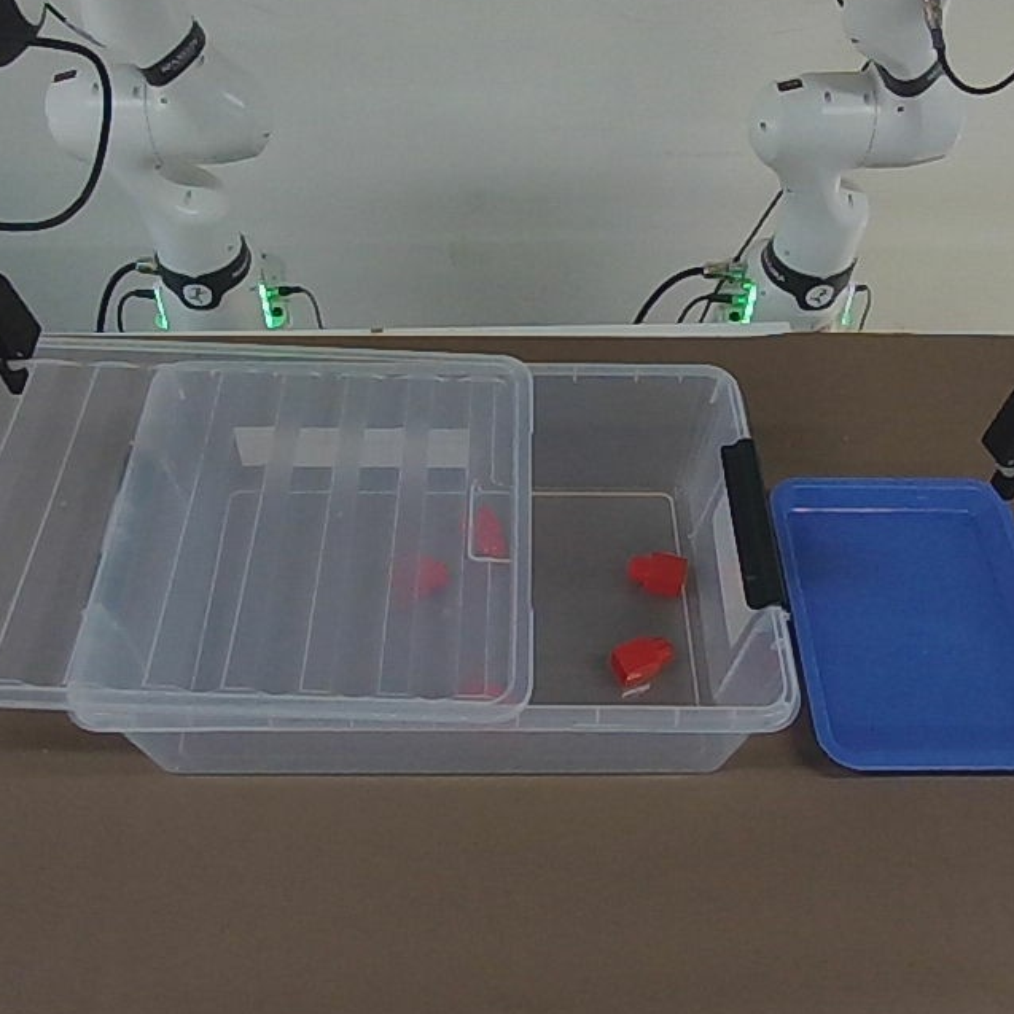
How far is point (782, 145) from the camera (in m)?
1.131
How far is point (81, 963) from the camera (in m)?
0.808
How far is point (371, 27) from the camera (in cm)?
154.8
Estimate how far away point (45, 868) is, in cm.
85.3
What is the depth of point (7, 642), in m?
0.777
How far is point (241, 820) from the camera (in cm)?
88.0
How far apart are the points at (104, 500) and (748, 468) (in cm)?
58.3
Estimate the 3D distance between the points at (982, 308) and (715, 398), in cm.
138.5
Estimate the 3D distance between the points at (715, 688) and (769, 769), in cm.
9.2
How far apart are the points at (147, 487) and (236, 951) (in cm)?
40.7
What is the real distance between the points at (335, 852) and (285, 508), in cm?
30.8
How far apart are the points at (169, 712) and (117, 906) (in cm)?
21.7
